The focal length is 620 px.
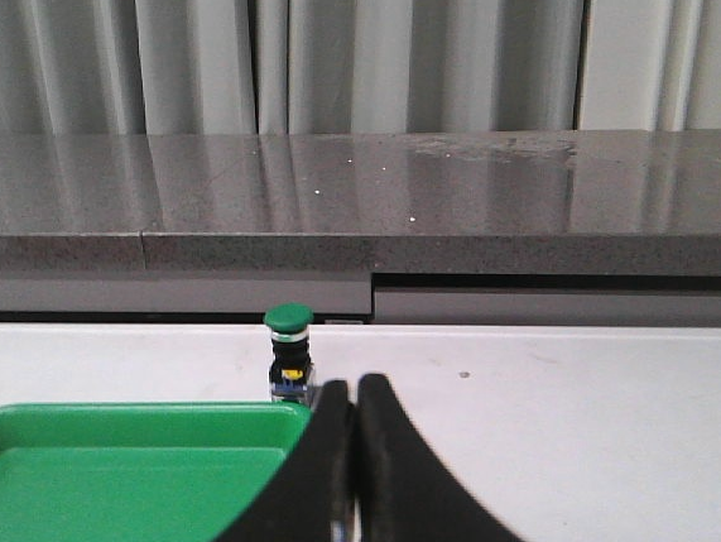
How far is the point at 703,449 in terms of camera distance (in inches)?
16.87

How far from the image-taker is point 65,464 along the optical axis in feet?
1.44

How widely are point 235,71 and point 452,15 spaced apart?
40.0 cm

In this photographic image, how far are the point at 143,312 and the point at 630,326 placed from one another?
490mm

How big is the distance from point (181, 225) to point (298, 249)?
13.1 cm

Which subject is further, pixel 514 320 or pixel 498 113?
pixel 498 113

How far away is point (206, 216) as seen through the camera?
0.66 metres

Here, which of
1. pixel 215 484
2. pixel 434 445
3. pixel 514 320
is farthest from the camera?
pixel 514 320

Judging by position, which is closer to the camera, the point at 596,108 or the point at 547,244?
the point at 547,244

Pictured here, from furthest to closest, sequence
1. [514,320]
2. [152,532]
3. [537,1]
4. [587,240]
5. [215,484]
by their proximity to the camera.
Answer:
[537,1] > [514,320] > [587,240] > [215,484] > [152,532]

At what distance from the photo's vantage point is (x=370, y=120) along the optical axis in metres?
1.15

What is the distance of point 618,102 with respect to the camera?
3.604 feet

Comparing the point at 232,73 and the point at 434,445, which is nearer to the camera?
the point at 434,445

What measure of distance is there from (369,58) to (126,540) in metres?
0.94

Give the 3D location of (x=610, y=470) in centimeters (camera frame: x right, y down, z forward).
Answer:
(16.4, 13.0, 41.2)

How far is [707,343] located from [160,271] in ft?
1.71

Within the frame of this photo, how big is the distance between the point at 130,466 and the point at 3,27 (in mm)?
1024

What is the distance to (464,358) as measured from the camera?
1.811ft

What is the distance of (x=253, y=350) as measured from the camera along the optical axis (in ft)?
1.91

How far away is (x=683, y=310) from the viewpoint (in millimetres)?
593

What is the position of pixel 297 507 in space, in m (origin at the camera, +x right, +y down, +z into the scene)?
(-0.007, 0.028, 0.074)

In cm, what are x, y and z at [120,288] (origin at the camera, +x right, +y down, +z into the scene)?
(-24.6, 1.8, 63.8)

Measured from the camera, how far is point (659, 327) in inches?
23.41
